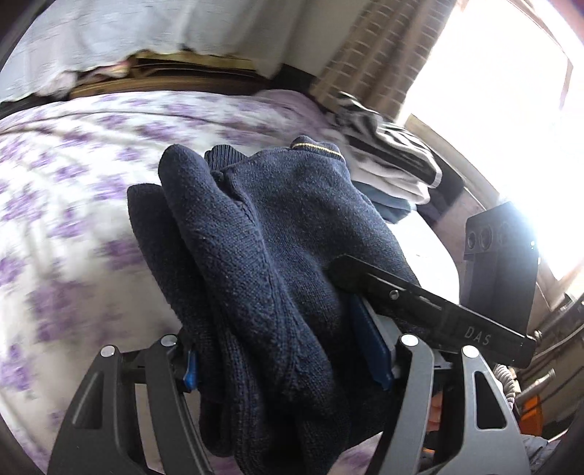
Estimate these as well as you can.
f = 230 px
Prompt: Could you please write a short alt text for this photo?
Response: A black gripper holds a dark knit cloth item in front of a bed, with a pile of folded fabric behind it.

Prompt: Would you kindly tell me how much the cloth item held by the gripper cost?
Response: I'm sorry, but the photo doesn't show what the cloth item cost, so I can't tell.

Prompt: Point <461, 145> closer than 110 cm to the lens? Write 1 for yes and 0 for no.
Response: 1

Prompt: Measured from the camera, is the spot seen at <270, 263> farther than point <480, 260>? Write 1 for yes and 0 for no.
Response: 0

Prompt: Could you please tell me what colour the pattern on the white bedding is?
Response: The pattern on the white bedding is purple.

